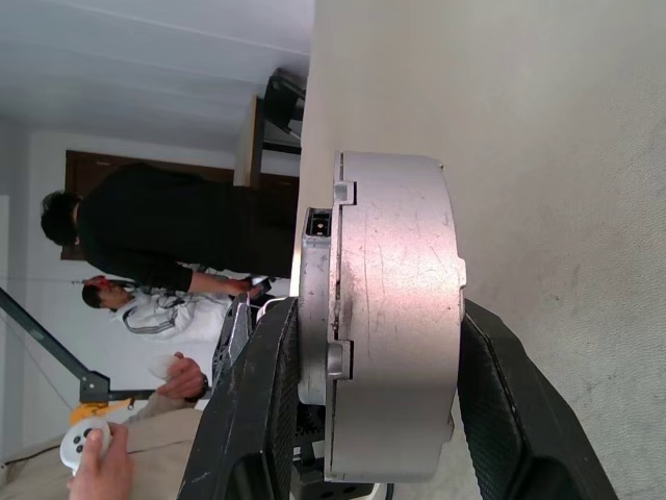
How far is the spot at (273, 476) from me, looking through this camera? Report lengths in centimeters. Around 6.2 cm.
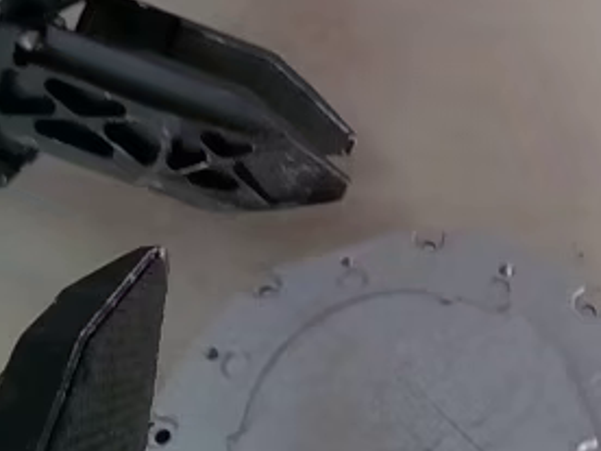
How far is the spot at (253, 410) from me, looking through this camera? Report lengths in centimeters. Around 14.3 cm.
